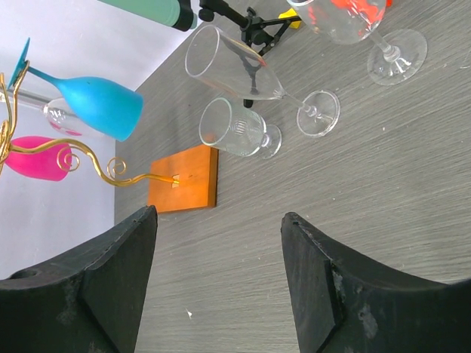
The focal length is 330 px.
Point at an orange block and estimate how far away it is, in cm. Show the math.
Location: (189, 166)
Edges: (183, 151), (183, 210)
Size in pixels = 210 − 151 = 59 px
Real size ≈ 11.8 cm
Depth = focal length × real size ÷ size in pixels = 330 × 11.8 ÷ 59 = 66.0 cm
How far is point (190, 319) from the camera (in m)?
0.589
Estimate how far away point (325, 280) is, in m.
0.085
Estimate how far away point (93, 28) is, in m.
0.741
